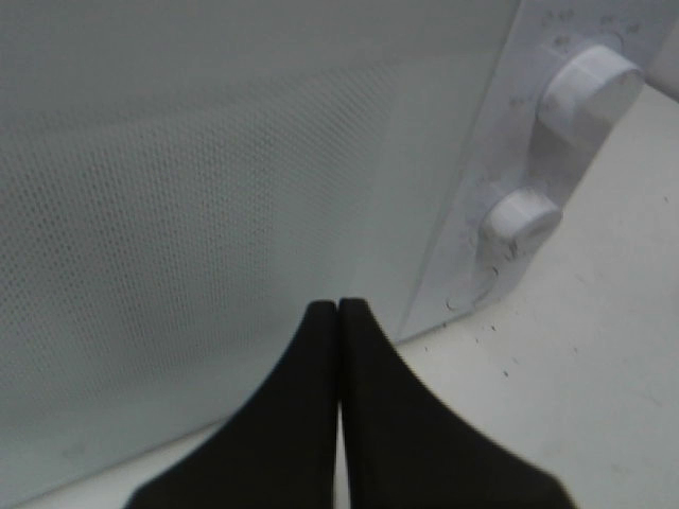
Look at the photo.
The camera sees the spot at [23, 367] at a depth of 6.9 in.
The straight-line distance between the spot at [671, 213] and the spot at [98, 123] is 18.9 in.
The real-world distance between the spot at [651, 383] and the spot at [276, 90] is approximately 12.4 in.
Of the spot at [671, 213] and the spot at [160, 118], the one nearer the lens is the spot at [160, 118].
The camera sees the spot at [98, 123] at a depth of 5.0 in.
